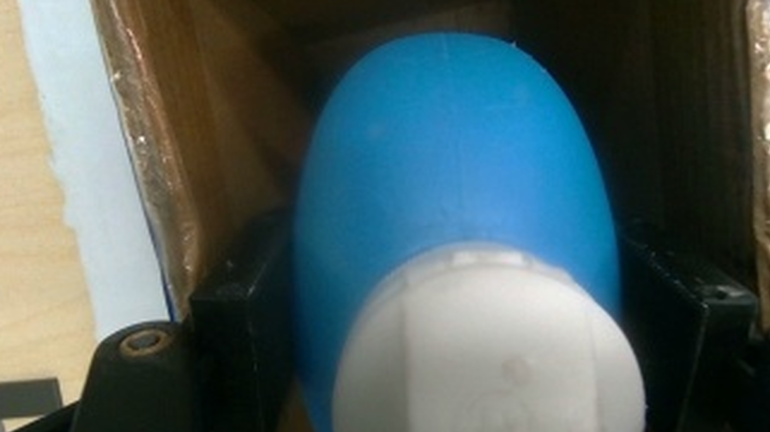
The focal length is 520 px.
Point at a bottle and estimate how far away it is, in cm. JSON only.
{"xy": [468, 370], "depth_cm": 5.8}
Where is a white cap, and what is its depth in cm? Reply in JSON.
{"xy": [490, 406], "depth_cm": 5.7}
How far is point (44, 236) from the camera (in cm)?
27.0
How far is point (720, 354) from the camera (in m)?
0.072
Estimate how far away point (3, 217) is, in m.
0.271
